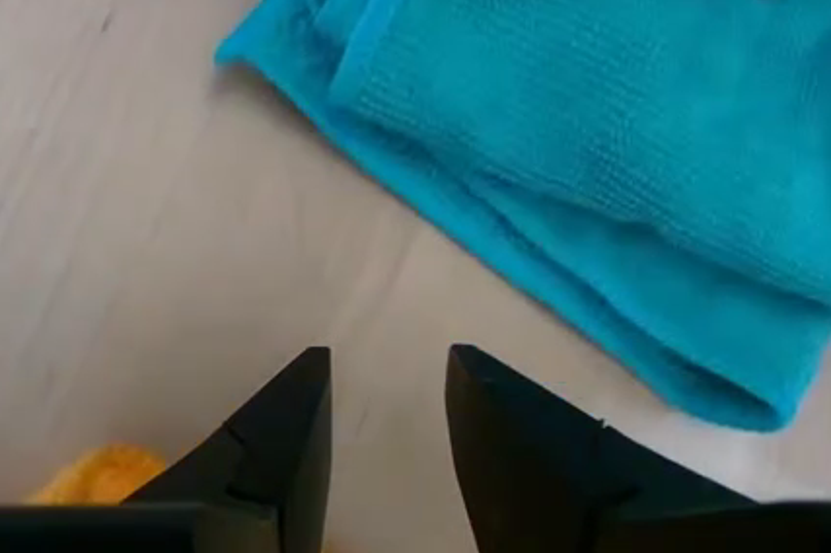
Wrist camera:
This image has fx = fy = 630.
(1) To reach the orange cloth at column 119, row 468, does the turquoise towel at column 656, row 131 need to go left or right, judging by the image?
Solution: left
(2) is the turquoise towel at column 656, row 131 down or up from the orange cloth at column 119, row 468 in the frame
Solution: up
